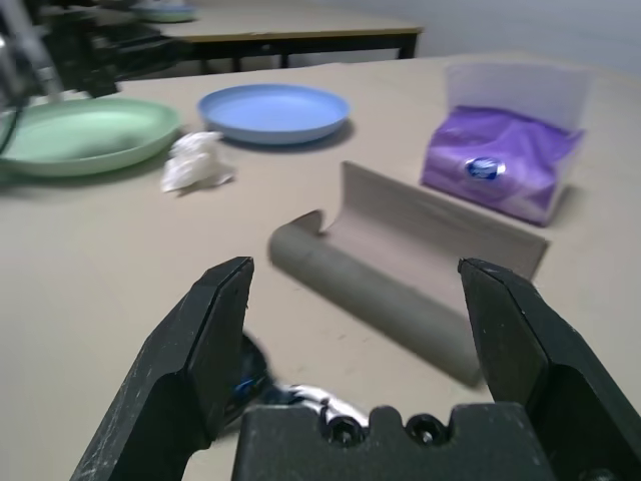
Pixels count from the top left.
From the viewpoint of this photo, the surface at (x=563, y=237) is 0.322 m away.
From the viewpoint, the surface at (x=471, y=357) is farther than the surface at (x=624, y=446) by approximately 0.129 m.
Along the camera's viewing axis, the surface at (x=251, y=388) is 0.173 m out.
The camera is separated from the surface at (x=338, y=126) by 0.454 m.
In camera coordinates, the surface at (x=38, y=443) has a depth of 0.163 m.
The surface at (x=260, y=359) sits 0.181 m from the camera.
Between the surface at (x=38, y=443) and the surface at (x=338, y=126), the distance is 0.387 m.
